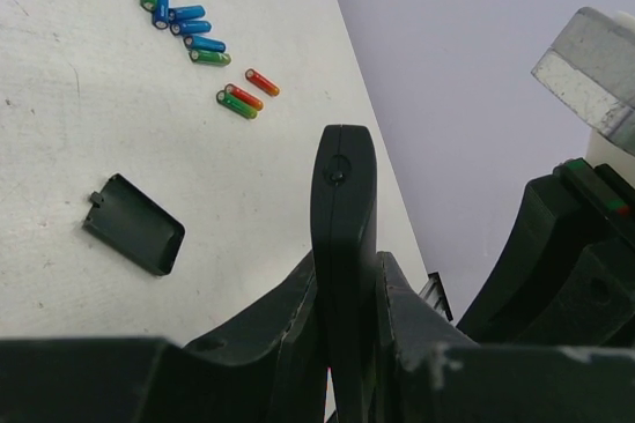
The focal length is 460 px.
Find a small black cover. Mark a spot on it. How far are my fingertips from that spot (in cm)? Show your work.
Where the fingertips would meet: pixel (352, 258), depth ≈ 14.9 cm
Small black cover: pixel (124, 217), depth ≈ 25.8 cm
Forward = object depth − fingertip depth = 25.8 − 14.9 = 10.9 cm
Right of the fingertips ≈ -13.4 cm
Down from the fingertips ≈ -1.0 cm
Distance = √(forward² + right² + down²) = √(10.9² + (-13.4)² + (-1.0)²) = 17.3 cm
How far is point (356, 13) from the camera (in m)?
0.806
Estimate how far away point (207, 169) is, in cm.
34.2
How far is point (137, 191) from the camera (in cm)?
26.7
